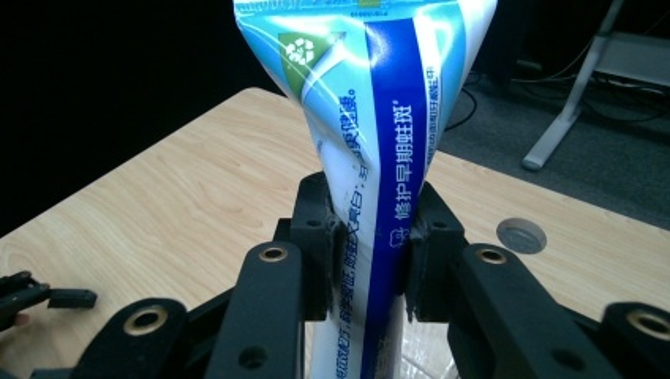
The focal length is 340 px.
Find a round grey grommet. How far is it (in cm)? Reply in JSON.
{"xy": [522, 234], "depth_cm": 37.8}
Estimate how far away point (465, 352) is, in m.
0.07
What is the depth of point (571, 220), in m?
0.38
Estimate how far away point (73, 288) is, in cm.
39.2
